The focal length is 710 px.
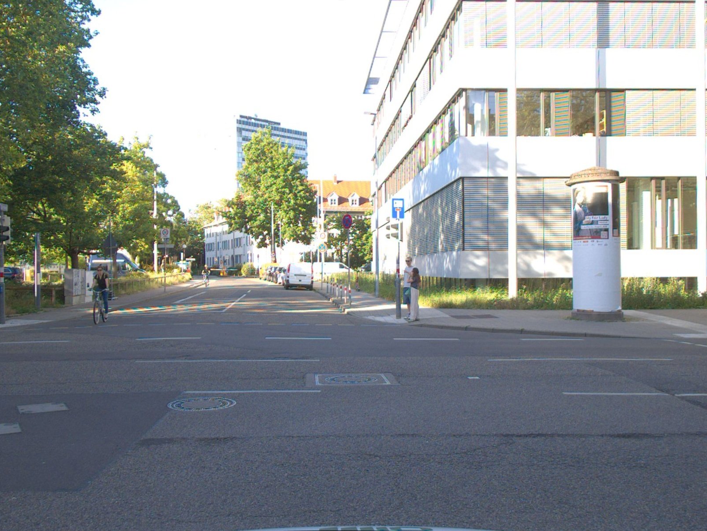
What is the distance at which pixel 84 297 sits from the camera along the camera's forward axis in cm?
3170

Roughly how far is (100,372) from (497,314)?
1476 cm

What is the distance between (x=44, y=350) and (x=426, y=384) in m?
8.41

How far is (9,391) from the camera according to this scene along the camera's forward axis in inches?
362

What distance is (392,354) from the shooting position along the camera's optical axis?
43.2 feet

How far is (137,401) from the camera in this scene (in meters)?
8.30

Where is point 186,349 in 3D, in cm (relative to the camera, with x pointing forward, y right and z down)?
(1372, -323, 155)

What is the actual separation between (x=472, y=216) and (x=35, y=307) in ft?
60.0

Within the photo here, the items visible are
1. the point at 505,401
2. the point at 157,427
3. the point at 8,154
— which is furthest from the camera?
the point at 8,154

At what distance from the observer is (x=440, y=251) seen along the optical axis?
37523 mm

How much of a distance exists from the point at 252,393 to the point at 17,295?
25365mm

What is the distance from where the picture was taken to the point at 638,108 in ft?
106

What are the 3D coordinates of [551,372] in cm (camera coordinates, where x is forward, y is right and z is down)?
(1041, 286, 148)

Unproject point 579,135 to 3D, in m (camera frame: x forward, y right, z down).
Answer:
(36.51, 11.50, -6.32)

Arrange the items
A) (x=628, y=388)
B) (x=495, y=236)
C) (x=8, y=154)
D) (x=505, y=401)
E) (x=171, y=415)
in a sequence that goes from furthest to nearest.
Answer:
(x=495, y=236), (x=8, y=154), (x=628, y=388), (x=505, y=401), (x=171, y=415)

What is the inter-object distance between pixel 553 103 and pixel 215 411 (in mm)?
27791

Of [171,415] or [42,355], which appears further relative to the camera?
[42,355]

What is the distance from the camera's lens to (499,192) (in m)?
31.8

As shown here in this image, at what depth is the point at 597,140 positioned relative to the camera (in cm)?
3195

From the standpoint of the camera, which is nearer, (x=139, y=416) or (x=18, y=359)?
(x=139, y=416)

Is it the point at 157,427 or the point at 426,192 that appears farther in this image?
the point at 426,192

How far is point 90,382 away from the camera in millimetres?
9668

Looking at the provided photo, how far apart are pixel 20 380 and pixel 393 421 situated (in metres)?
5.75
